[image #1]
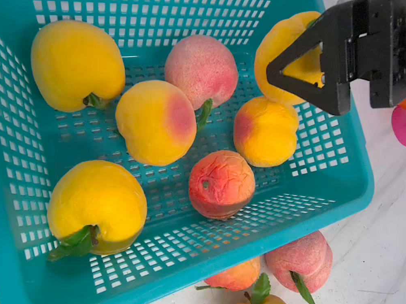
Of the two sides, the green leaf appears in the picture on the right.
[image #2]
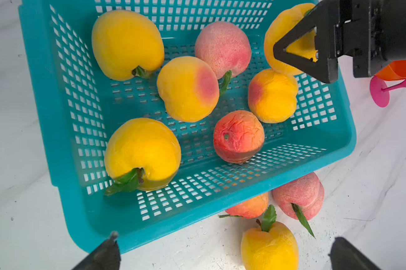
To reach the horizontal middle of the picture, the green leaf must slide left.
